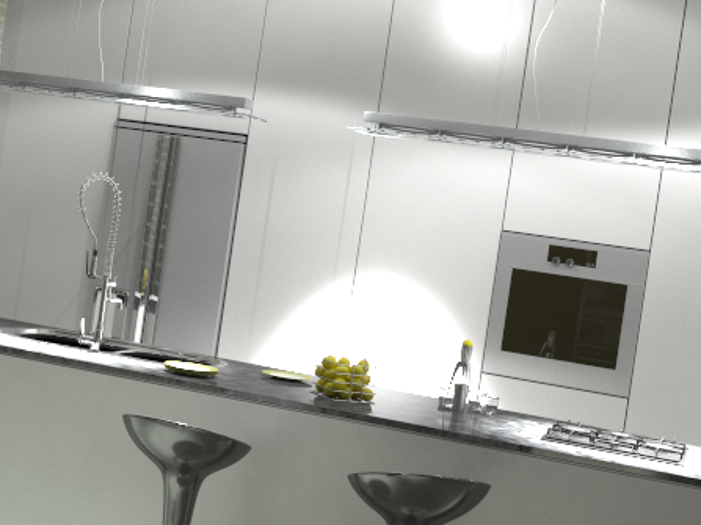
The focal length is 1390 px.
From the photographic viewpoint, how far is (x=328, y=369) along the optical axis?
5398mm

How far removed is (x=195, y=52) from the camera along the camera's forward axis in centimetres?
728

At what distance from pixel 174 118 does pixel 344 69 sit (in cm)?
96

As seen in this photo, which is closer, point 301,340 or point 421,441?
point 421,441

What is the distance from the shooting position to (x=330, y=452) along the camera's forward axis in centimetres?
509

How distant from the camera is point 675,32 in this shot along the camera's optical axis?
664cm

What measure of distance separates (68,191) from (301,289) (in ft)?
4.70

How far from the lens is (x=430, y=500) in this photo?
4.33 m

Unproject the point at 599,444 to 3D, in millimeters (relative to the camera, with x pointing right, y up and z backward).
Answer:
(900, -658, -5162)

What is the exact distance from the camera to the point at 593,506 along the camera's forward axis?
191 inches

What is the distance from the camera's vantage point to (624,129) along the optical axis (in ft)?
22.0

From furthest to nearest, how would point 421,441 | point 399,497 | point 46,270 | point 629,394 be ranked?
point 46,270, point 629,394, point 421,441, point 399,497

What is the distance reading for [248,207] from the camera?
719 cm

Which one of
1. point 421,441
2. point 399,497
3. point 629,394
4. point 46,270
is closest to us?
point 399,497

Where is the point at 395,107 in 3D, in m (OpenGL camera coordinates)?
(0.23, 0.78, -6.99)

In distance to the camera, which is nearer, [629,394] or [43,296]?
[629,394]

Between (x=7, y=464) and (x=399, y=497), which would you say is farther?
(x=7, y=464)

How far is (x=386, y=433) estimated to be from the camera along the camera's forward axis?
5035 mm

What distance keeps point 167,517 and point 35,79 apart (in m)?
2.33

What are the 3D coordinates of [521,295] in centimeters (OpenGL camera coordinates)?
(82, -16, -682)

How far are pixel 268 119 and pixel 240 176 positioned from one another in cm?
33

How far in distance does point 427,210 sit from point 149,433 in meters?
2.70

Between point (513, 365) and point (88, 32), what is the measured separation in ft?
9.47
